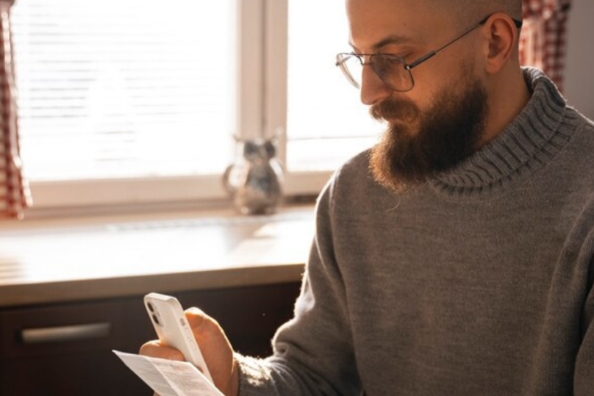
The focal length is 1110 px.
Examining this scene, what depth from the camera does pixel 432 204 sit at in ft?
5.31

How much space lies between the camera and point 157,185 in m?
2.88

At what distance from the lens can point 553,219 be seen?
1.47 metres

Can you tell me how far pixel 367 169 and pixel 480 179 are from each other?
222 millimetres

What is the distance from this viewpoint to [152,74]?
285 cm

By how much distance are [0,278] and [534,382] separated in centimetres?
104

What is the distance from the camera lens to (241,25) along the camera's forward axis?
115 inches

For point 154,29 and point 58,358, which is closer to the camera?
point 58,358

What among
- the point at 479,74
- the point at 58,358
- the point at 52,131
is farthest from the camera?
the point at 52,131

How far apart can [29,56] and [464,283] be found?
1524 millimetres

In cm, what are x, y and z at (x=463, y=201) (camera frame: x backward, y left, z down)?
(-158, -24, 1)

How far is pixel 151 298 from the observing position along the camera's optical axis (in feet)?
4.38

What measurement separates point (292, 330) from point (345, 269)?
128 mm

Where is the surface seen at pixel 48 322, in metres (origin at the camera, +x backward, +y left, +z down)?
(-2.04, 0.46, 0.23)

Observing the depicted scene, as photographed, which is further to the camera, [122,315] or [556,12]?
[556,12]

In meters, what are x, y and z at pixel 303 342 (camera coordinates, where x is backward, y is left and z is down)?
(-1.69, -0.01, 0.22)

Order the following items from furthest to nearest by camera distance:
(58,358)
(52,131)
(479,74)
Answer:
1. (52,131)
2. (58,358)
3. (479,74)

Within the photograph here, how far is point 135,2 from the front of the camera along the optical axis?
110 inches

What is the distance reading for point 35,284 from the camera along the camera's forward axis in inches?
78.8

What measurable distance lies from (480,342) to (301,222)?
1.26 metres

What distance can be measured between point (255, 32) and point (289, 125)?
0.27m

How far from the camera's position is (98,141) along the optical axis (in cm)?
281

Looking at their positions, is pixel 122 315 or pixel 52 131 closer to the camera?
pixel 122 315
